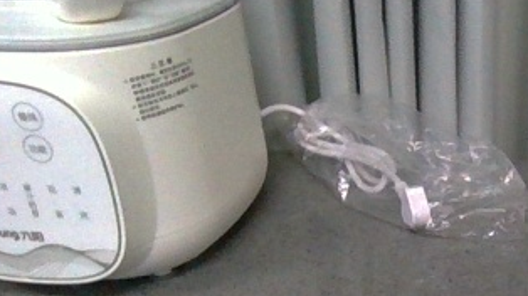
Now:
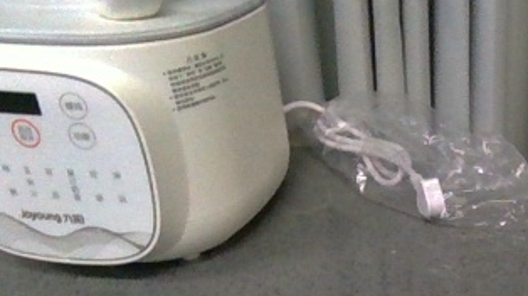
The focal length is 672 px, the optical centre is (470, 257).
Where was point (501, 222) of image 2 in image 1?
[490, 232]
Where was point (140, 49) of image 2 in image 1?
[100, 55]
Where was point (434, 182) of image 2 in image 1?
[419, 190]
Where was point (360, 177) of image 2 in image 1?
[342, 184]
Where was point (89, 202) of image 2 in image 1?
[49, 218]
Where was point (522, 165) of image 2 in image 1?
[510, 172]
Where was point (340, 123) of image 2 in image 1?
[321, 127]
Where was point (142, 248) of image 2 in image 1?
[106, 266]
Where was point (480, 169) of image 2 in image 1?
[467, 176]
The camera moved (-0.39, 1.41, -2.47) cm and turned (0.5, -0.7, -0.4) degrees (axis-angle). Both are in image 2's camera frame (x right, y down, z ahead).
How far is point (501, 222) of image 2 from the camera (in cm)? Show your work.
Same point in image 1: (490, 232)
Lens distortion: small
Corrected for the turn = (490, 232) rotated by (-0.5, 0.7, 0.4) degrees = (498, 238)
Parallax in y = 238 − 222 = 16 px
Pixels from centre = 238 − 257 = -19 px
Depth = (focal length × move down − pixels from centre × move ahead) ÷ parallax = (672 × 1.41 − (-19) × (-2.47)) ÷ 16 = (947.52 − 46.93) ÷ 16 = 900.59 ÷ 16 = 56.3 cm
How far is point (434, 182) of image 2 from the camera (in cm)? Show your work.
Same point in image 1: (419, 190)
Lens distortion: small
Corrected for the turn = (419, 190) rotated by (-0.5, 0.7, 0.4) degrees = (428, 196)
Parallax in y = 196 − 182 = 14 px
Pixels from centre = 196 − 257 = -61 px
Depth = (focal length × move down − pixels from centre × move ahead) ÷ parallax = (672 × 1.41 − (-61) × (-2.47)) ÷ 14 = (947.52 − 150.67) ÷ 14 = 796.85 ÷ 14 = 56.9 cm
